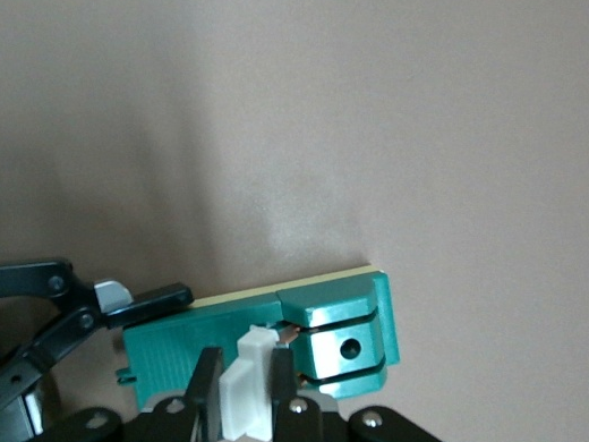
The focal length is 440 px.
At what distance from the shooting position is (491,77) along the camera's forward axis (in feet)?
0.764

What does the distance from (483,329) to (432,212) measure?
0.229 ft

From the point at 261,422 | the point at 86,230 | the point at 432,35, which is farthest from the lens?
the point at 432,35

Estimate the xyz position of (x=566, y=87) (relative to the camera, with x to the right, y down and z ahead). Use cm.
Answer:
(14.6, -7.2, 24.2)

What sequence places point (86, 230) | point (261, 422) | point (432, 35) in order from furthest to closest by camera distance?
point (432, 35)
point (86, 230)
point (261, 422)

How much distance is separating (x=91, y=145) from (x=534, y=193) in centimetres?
22.7

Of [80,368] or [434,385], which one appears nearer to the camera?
[80,368]

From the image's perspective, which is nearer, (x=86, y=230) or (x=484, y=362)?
(x=86, y=230)

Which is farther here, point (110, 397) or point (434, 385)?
point (434, 385)

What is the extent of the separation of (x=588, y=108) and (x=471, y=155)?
0.241ft

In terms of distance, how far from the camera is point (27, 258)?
0.633 ft

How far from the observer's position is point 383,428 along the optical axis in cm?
10.7

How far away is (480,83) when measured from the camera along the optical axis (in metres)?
0.232

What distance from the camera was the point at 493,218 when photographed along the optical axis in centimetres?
23.7

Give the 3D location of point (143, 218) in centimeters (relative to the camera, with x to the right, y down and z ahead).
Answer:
(-7.1, -0.1, 20.2)

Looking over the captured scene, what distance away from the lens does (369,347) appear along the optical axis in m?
0.177

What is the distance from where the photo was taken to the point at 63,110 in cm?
19.3

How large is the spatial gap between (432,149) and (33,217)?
0.196 metres

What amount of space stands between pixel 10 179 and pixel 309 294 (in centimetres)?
14.3

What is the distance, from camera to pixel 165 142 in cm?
20.3

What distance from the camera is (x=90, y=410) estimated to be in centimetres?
11.0

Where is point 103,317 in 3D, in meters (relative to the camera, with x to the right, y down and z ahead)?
(-0.076, 0.039, 0.171)

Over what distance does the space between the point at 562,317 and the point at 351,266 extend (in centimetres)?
12.6
